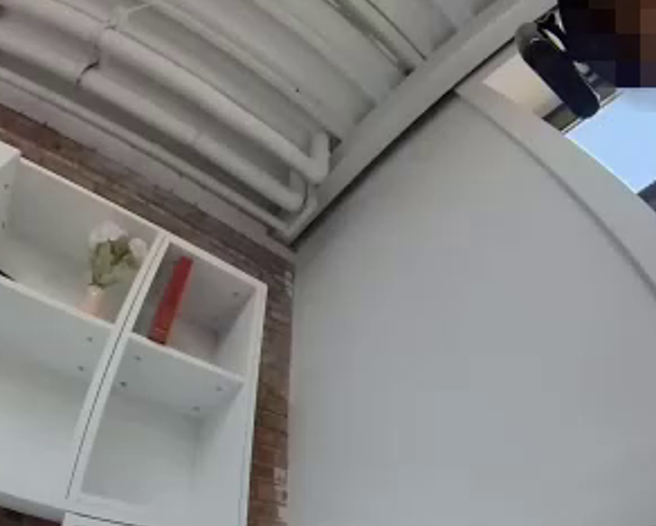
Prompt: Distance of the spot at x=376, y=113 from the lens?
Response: approx. 158.8 cm

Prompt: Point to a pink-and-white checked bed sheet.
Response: I can't see the pink-and-white checked bed sheet here.

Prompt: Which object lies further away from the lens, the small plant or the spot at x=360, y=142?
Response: the spot at x=360, y=142

